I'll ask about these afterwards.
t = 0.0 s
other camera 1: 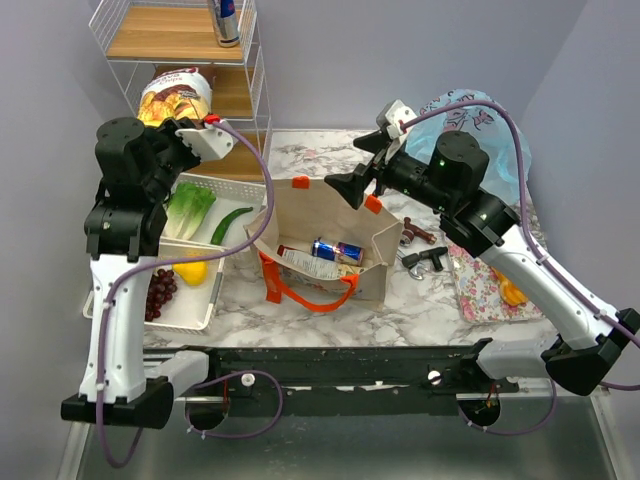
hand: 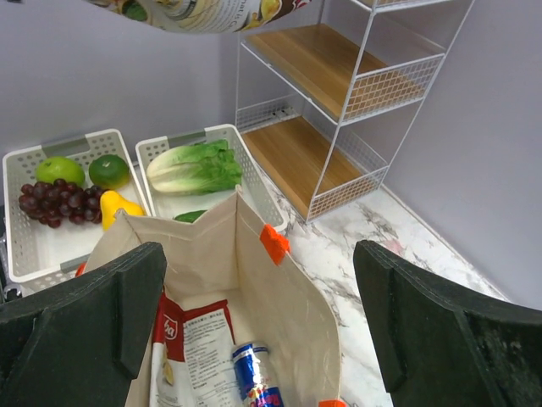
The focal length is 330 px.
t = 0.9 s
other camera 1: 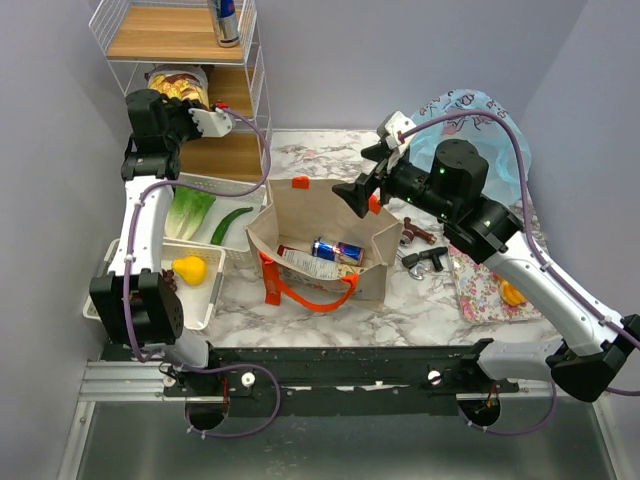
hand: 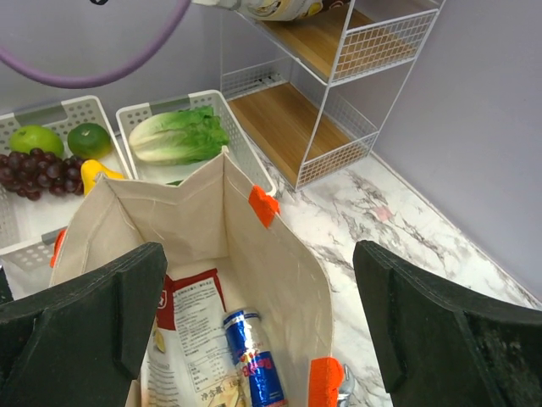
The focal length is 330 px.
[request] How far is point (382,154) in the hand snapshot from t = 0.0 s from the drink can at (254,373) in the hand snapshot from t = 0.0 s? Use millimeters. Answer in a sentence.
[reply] A straight line from point (382,154) in the hand snapshot from t = 0.0 s to the drink can at (254,373) in the hand snapshot from t = 0.0 s would be 502 millimetres long.
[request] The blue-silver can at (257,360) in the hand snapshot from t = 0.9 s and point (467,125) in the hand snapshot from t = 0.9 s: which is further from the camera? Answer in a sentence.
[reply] Out of the blue-silver can at (257,360) in the hand snapshot from t = 0.9 s and point (467,125) in the hand snapshot from t = 0.9 s, the one further from the camera is point (467,125) in the hand snapshot from t = 0.9 s.
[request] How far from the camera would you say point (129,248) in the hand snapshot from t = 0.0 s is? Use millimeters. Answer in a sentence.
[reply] The camera's distance to point (129,248) in the hand snapshot from t = 0.0 s comes out to 360 millimetres.
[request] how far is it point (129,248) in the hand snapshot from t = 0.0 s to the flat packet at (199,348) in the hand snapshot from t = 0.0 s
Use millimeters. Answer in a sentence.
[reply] The segment joining point (129,248) in the hand snapshot from t = 0.0 s and the flat packet at (199,348) in the hand snapshot from t = 0.0 s has a length of 225 millimetres.
